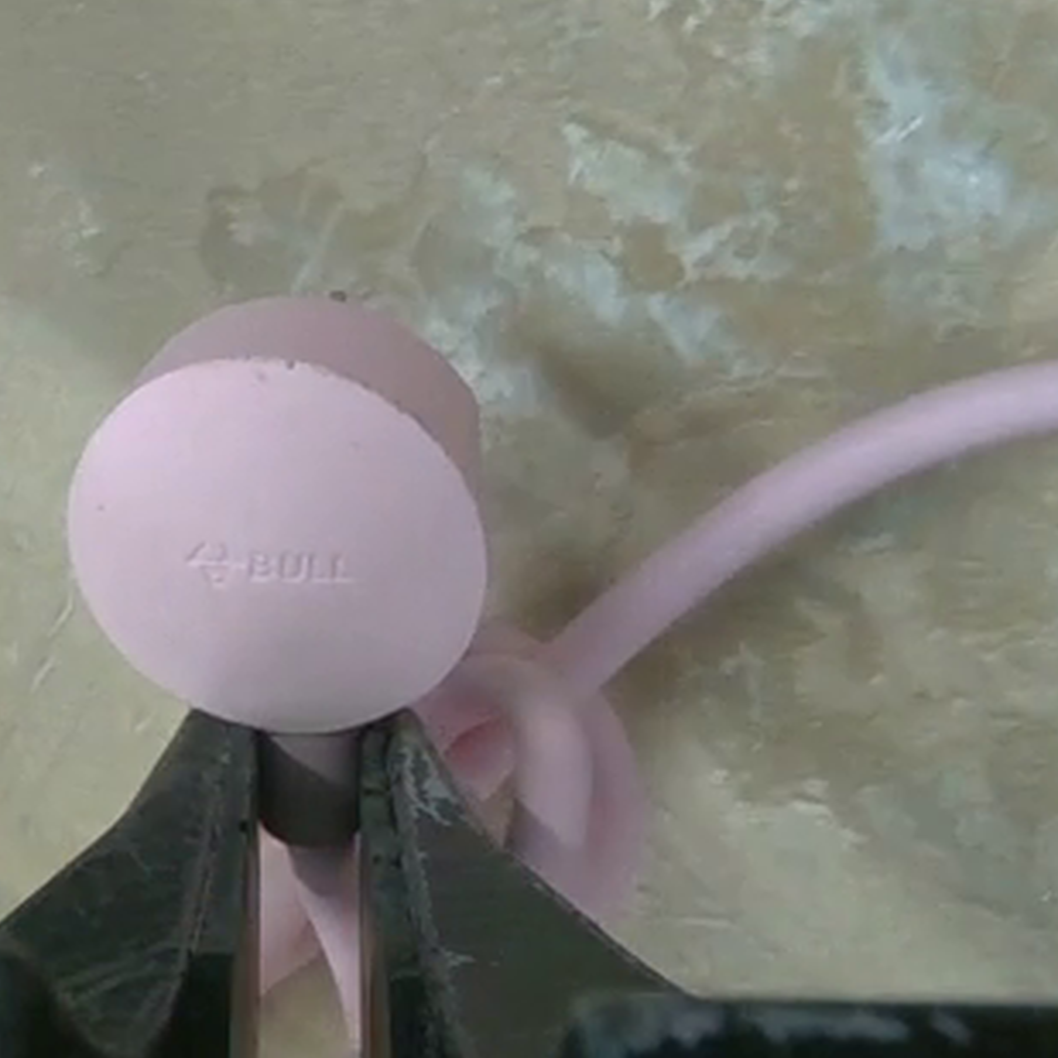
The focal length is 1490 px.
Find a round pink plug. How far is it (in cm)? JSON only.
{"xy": [272, 505], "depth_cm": 12.3}
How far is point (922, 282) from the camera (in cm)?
16.5
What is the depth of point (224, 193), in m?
0.195
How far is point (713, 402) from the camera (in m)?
0.176
